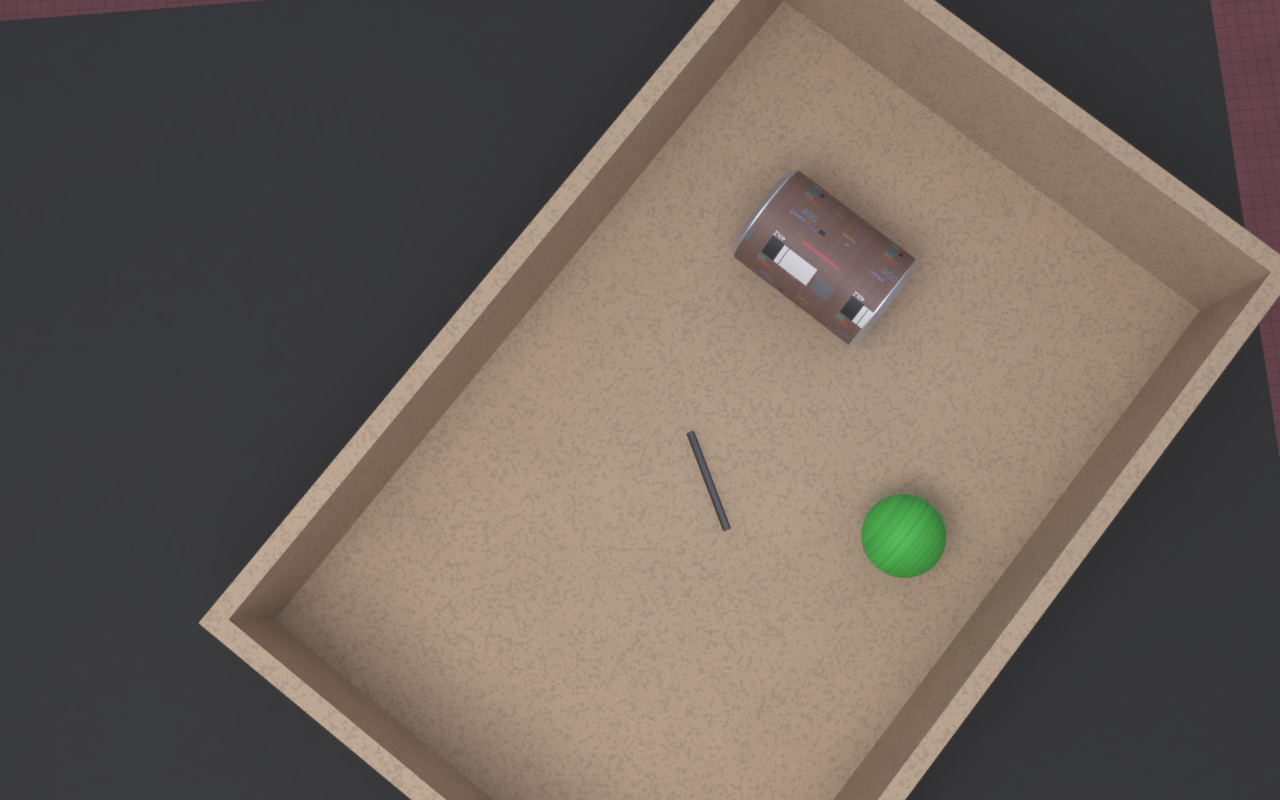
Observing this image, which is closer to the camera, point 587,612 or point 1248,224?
point 587,612

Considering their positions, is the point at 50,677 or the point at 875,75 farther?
the point at 875,75

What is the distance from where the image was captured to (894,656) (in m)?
1.001

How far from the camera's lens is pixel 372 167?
3.460 ft

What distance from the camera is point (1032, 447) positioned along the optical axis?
1023mm

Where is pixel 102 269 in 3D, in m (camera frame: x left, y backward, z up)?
(0.384, -1.042, 0.093)

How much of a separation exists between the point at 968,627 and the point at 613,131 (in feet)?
1.338

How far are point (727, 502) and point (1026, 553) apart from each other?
205 mm

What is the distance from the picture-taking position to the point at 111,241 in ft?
3.430

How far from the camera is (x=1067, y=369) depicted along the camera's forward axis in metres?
1.032

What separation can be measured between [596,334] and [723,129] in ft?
0.580

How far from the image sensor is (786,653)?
1.001 meters

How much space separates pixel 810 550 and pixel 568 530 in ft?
0.553

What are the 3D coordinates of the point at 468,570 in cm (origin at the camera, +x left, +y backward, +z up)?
(11.9, -100.9, -11.8)

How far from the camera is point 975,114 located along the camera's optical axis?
1017 millimetres

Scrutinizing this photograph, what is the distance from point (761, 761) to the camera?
99.0cm

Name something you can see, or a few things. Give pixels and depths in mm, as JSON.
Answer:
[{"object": "ball", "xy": [903, 535], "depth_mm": 958}]

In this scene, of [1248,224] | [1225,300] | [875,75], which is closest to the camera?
[1225,300]
